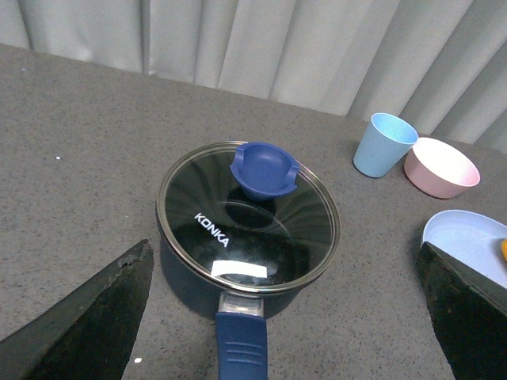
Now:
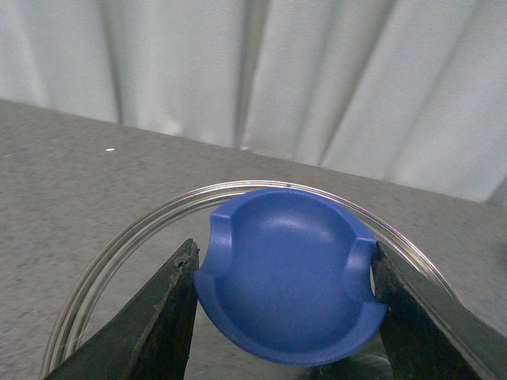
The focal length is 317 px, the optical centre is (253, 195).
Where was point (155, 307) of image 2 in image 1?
on the gripper
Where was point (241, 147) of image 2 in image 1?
[148, 72]
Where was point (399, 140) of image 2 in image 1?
[274, 62]
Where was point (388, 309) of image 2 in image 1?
on the gripper
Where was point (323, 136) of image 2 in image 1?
[216, 60]
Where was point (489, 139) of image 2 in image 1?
[338, 61]
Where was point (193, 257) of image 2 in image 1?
on the gripper
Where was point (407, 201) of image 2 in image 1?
[284, 113]
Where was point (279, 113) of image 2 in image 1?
[175, 38]
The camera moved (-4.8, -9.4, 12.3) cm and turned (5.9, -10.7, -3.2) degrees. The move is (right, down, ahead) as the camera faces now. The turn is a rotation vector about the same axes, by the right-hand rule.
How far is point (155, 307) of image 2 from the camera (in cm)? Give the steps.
Same point in image 1: it moves with the camera, so can't triangulate
Depth ≈ 7.0 cm
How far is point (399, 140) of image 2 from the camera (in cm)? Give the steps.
Same point in image 1: (274, 62)
Lens distortion: small
Without the rotation = (274, 62) rotated by (-5.9, 10.7, 3.2) degrees = (340, 98)
Disparity in x = 340 - 399 = -59 px
Pixels from centre = 340 - 253 = 87 px
Depth = (focal length × move right - pixels from centre × move ahead) / disparity = (317 × (-4.8) - 87 × 12.3) / (-59) = (-1521.6 - 1070.1) / (-59) = -2591.7 / (-59) = 43.9 cm
